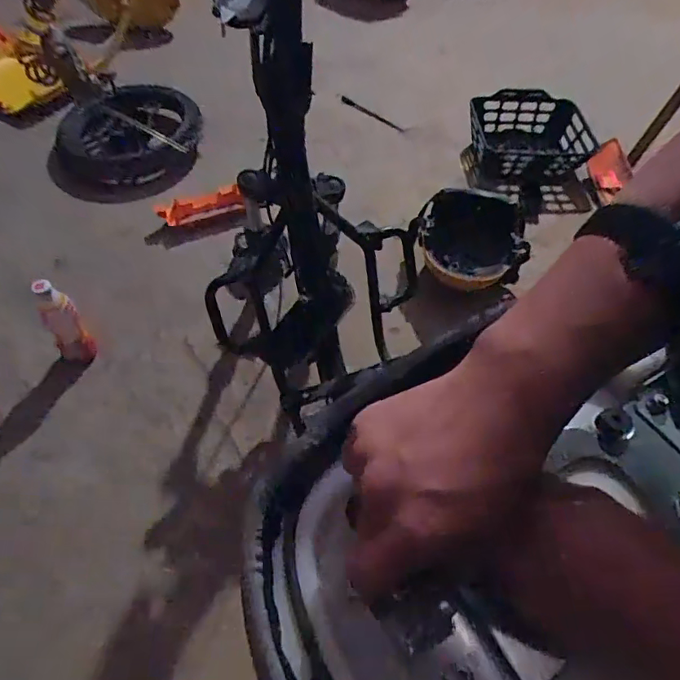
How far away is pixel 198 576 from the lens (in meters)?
0.828

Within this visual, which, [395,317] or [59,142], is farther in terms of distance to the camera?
[59,142]

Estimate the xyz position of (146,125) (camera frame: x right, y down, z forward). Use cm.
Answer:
(-50.8, -56.1, 137.3)

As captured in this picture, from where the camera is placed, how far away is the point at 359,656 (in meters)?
0.283

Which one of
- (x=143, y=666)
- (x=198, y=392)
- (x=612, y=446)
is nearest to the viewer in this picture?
(x=612, y=446)

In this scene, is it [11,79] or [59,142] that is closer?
[11,79]

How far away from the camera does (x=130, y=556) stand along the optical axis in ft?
2.744

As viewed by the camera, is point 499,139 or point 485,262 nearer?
point 485,262

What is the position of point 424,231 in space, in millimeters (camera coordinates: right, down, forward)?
(183, -236, 1134)

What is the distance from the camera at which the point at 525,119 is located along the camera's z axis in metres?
1.450

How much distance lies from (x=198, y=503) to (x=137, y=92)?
3.543 feet

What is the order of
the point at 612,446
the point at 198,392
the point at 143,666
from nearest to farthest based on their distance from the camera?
the point at 612,446, the point at 143,666, the point at 198,392

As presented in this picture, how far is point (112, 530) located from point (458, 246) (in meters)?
0.876

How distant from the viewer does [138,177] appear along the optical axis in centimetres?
142.7

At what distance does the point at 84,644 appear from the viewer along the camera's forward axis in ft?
2.462

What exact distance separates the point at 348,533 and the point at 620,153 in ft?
4.680

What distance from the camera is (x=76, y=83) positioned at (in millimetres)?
1233

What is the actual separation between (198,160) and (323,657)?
1.527 metres

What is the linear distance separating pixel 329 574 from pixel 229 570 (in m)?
0.613

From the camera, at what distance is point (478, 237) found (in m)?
1.157

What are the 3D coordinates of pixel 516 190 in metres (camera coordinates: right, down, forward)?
(0.455, -0.386, 1.351)

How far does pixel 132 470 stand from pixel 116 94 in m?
0.954

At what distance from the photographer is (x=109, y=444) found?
94.3 cm
